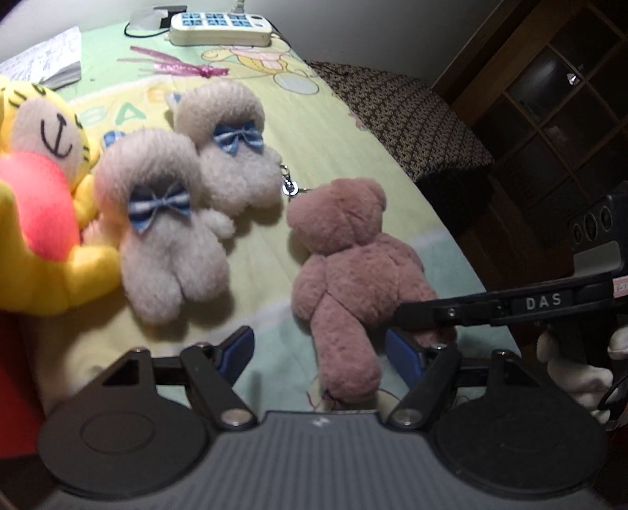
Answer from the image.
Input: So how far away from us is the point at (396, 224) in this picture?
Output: roughly 29.9 centimetres
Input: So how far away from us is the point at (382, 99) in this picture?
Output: roughly 73.6 centimetres
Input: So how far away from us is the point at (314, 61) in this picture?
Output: roughly 69.7 centimetres
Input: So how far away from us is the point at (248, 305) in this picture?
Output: roughly 19.8 centimetres
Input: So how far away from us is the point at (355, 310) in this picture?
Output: roughly 18.0 centimetres
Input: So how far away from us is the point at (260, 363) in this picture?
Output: roughly 18.2 centimetres
